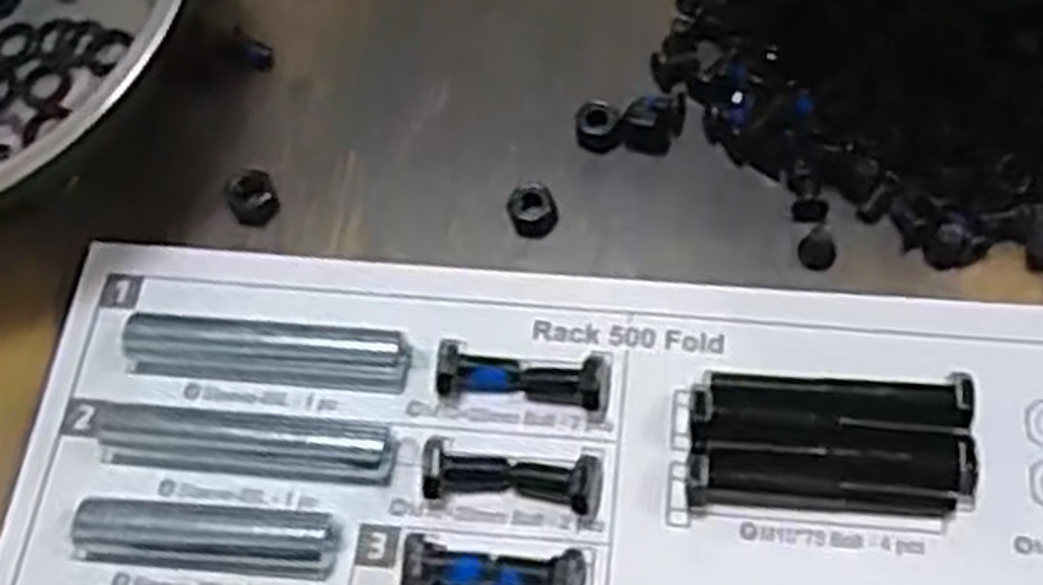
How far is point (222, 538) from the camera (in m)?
0.332
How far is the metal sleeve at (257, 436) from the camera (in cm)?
35.2
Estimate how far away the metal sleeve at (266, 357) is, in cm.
36.5
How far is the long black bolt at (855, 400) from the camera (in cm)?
35.7
